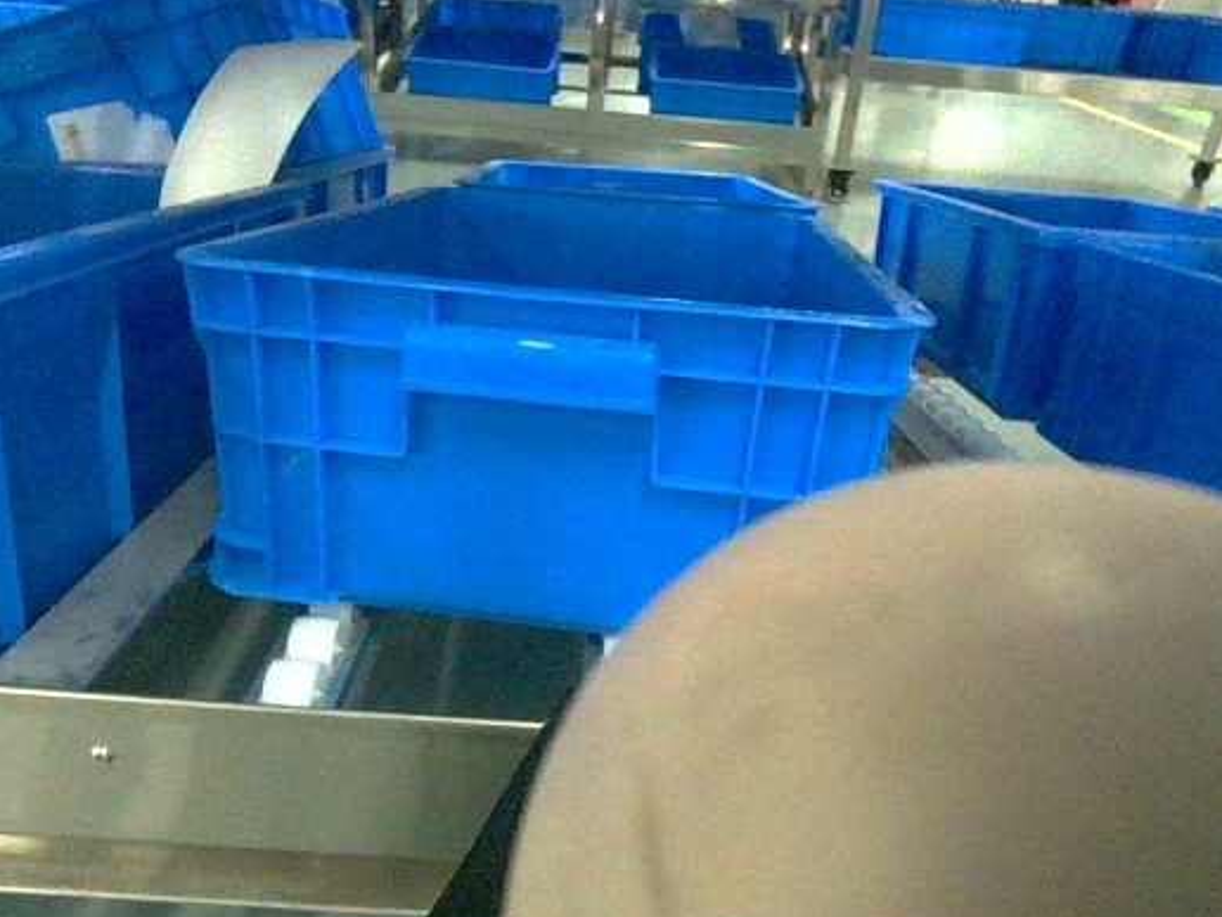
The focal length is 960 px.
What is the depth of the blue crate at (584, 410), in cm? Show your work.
Actual size ≈ 29.3 cm
Endpoints: (211, 380), (886, 435)
Size in pixels = √((886 − 211)² + (435 − 380)²) = 677 px
Distance = focal length × actual size ÷ size in pixels = 960 × 29.3 ÷ 677 = 41.5 cm
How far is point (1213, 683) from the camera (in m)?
0.070
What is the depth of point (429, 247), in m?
0.733
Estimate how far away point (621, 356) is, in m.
0.379
